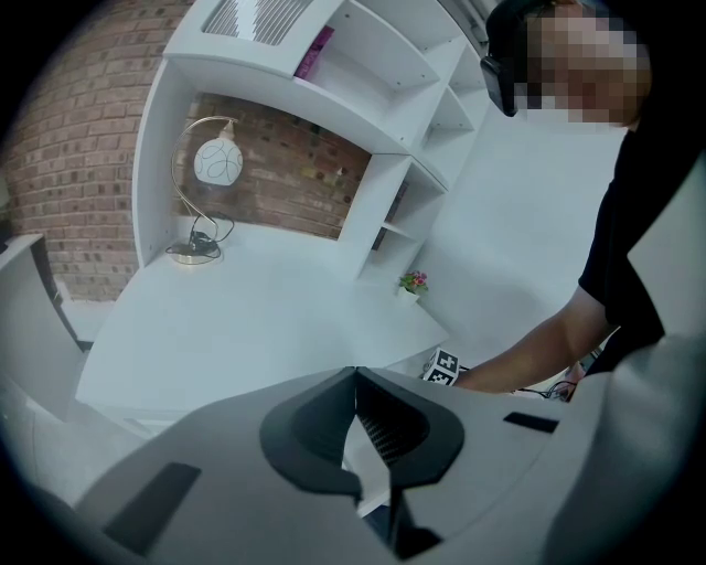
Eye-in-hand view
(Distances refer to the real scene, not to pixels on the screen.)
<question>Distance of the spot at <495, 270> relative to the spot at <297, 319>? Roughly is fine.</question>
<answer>84 centimeters</answer>
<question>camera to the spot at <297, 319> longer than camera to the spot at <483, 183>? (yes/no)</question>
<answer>no</answer>
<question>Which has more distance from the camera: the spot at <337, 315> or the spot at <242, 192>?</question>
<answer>the spot at <242, 192></answer>
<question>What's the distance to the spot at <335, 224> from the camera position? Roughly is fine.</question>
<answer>85 centimeters</answer>
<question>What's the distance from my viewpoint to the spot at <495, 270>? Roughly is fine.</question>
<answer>63 centimeters</answer>
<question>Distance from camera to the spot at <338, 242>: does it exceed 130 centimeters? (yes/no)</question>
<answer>no</answer>
